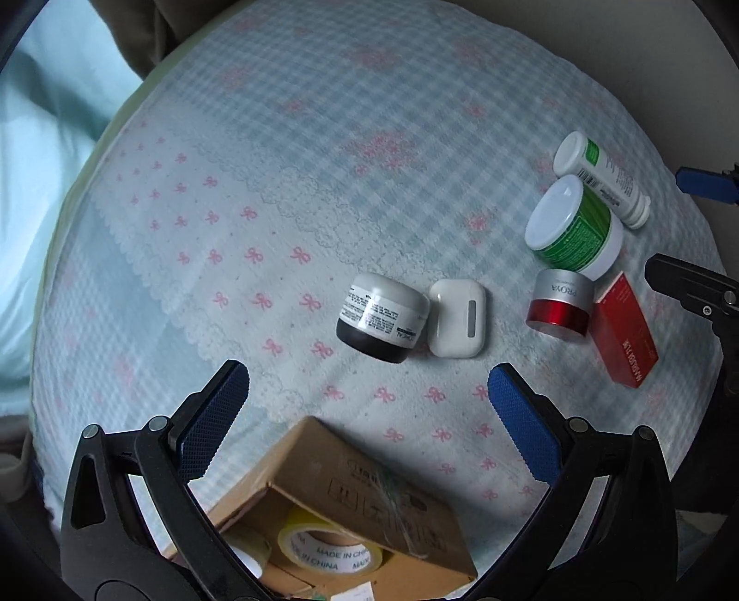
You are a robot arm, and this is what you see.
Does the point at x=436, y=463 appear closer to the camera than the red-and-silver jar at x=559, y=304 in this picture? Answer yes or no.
no

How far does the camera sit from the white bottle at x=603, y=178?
16.7 cm

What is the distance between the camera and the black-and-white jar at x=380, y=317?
16.5 cm

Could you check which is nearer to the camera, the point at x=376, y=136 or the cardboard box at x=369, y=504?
the cardboard box at x=369, y=504

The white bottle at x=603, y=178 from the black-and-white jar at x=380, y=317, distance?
21.9 cm

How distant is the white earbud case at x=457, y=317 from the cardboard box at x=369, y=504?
14.4 cm

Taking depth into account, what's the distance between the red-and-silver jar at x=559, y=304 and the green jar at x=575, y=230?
5.3 cm

